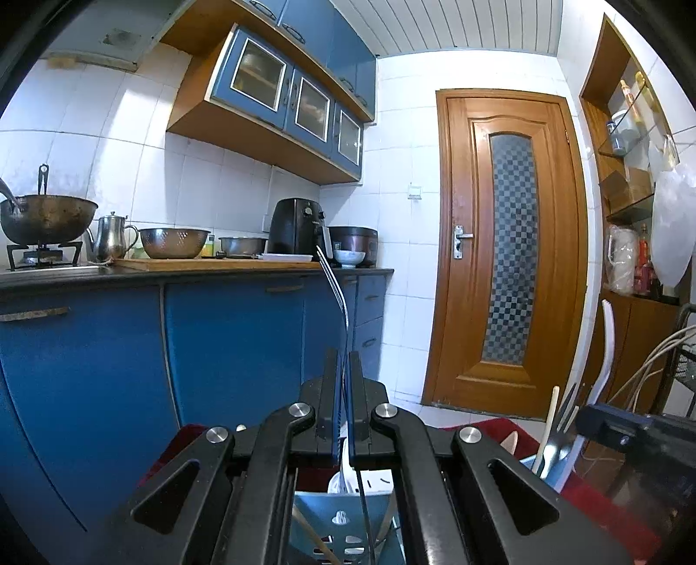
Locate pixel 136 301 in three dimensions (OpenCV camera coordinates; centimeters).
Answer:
(-38.6, 2.2, 37.7)

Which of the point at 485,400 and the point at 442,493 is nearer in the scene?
the point at 442,493

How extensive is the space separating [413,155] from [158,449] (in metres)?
1.740

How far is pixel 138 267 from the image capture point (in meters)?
0.403

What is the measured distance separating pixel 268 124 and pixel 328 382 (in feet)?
3.440

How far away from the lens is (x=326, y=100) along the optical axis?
3.707 ft

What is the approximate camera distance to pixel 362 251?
4.450ft

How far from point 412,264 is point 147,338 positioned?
1.339m

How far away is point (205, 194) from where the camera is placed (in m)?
0.980

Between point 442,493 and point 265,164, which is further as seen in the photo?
point 265,164

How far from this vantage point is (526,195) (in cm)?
114.5

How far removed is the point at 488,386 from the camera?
4.247 ft

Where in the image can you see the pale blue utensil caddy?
[343,517]

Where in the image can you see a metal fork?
(337, 286)

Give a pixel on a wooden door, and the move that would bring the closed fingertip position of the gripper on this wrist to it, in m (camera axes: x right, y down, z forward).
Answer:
(509,252), offset (0.860, -0.233, 1.096)

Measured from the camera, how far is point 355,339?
1.230 meters

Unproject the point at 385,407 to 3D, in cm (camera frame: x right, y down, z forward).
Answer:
(1.2, 3.8, 7.9)

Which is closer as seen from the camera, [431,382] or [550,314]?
[550,314]

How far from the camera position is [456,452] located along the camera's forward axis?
60 millimetres

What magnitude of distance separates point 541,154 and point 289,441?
168.7 centimetres
